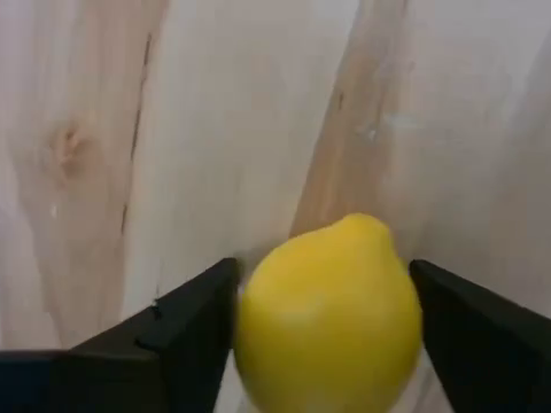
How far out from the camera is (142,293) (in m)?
0.110

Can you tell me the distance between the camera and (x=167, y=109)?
0.307 ft

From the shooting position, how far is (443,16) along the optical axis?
8.3 centimetres

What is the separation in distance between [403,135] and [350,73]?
20 mm

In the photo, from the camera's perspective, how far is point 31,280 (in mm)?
111

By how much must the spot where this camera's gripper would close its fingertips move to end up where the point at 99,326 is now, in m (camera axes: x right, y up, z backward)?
(-0.068, -0.016, -0.005)

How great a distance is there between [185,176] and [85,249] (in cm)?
3.7

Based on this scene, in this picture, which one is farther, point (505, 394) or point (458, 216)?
point (458, 216)

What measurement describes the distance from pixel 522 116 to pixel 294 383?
0.272 feet

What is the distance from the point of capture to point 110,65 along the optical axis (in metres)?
0.092

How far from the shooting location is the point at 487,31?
0.083 meters

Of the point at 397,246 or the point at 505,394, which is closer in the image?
the point at 505,394

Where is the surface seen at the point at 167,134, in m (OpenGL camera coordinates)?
(-0.027, 0.018, -0.095)

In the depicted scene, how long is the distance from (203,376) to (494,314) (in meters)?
0.059

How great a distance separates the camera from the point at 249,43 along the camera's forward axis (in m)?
0.088

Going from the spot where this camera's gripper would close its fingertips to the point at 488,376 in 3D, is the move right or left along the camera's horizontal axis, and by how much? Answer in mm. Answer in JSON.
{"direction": "right", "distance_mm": 26}

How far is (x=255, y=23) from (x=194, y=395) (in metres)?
0.081

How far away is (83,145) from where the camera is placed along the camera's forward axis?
98 millimetres

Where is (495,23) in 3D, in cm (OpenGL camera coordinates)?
(5.0, 4.2, -8.2)

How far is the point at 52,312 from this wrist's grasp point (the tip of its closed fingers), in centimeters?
8.3

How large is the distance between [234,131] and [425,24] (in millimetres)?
51

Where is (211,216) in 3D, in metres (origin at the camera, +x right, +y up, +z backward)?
(-0.017, -0.003, -0.101)

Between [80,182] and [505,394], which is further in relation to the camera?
[80,182]

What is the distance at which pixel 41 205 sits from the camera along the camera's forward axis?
10.4cm
